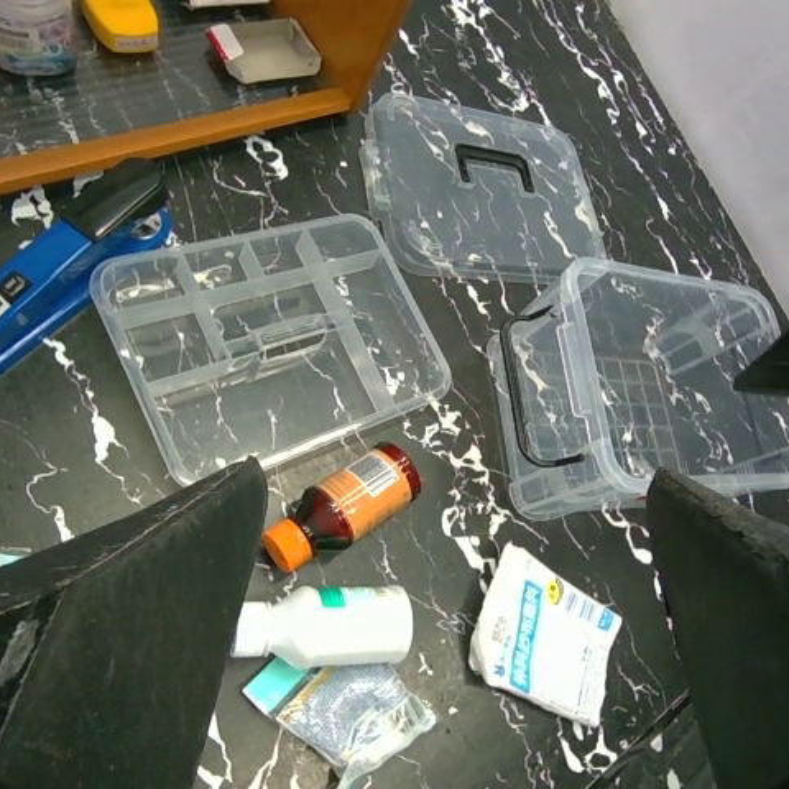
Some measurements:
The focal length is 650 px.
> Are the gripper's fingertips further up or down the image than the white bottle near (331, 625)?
up
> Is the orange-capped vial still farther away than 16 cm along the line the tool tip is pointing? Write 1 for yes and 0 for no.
0
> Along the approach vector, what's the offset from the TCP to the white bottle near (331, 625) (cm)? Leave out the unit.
5.3
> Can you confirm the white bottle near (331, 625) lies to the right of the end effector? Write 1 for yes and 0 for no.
0
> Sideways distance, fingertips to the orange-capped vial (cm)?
left: 7.2
